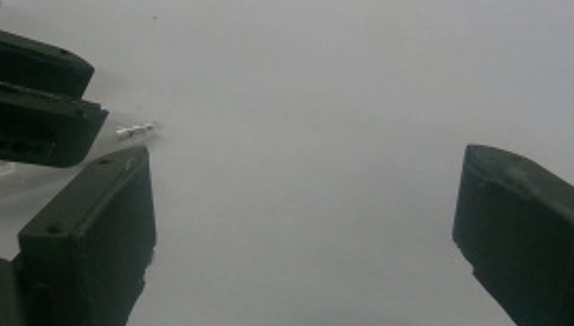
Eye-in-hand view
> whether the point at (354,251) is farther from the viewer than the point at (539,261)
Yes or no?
Yes.
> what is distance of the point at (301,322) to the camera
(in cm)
14.5 cm.
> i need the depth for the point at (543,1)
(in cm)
23.2 cm.
